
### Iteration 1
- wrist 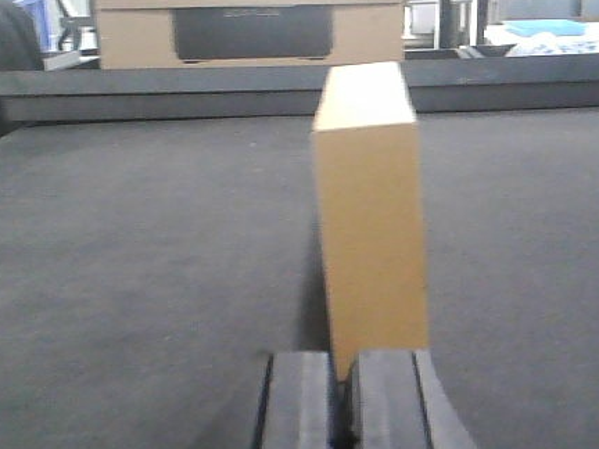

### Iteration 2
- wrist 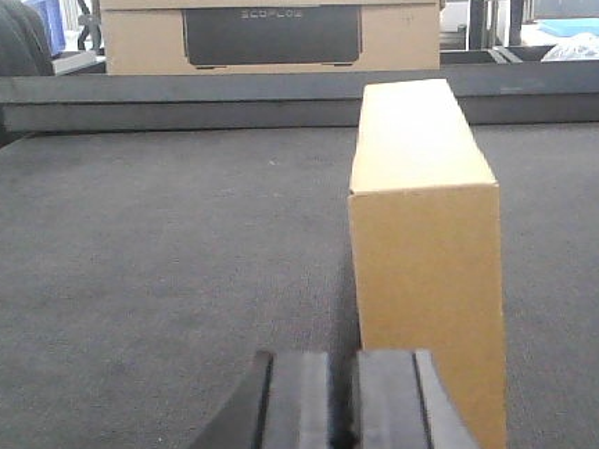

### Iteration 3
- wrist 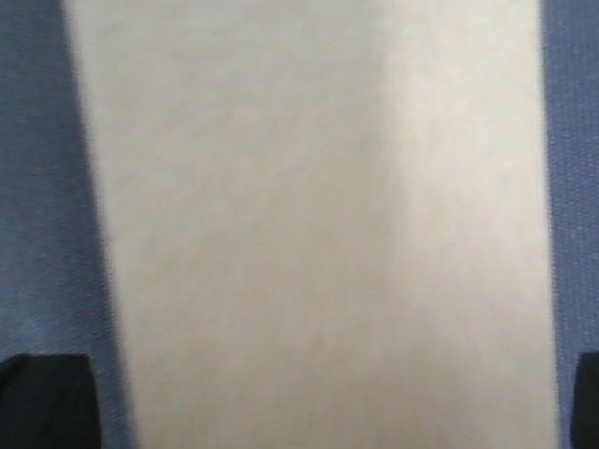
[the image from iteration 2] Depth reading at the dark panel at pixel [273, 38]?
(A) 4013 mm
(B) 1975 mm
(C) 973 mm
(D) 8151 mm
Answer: (C)
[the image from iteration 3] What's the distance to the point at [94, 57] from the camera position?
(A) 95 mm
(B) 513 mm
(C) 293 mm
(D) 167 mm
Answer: (A)
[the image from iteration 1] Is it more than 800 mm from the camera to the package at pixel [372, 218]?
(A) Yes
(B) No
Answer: (B)
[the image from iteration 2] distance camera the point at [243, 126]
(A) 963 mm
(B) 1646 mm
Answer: (A)
